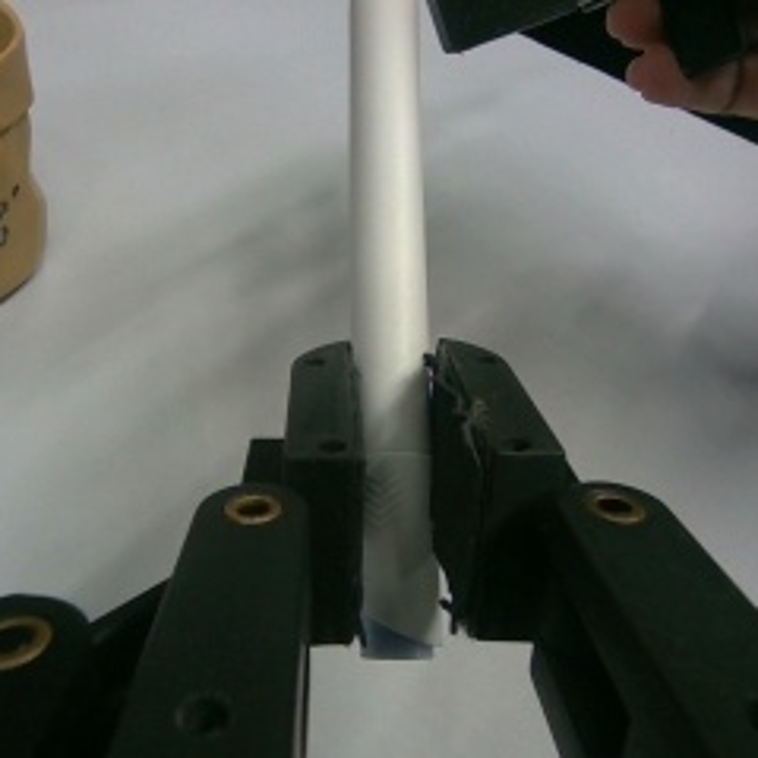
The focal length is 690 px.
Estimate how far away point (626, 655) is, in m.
0.055
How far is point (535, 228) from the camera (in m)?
0.322
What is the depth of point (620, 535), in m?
0.066
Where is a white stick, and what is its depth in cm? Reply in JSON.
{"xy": [390, 336], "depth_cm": 9.1}
